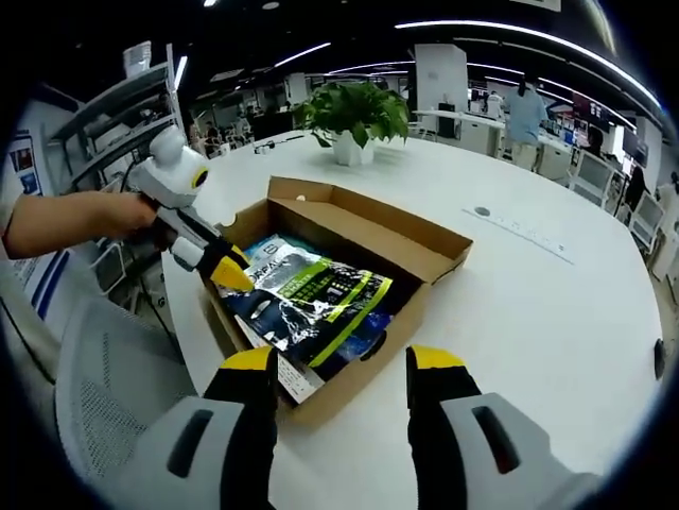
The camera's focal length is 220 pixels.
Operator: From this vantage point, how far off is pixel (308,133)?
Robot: approx. 140.5 cm
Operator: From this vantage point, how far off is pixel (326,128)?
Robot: approx. 60.7 cm
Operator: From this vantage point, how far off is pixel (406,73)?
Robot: approx. 433.9 cm
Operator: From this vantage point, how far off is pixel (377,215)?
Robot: approx. 39.0 cm
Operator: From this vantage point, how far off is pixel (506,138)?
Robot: approx. 190.7 cm
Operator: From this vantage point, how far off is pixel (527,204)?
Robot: approx. 44.0 cm
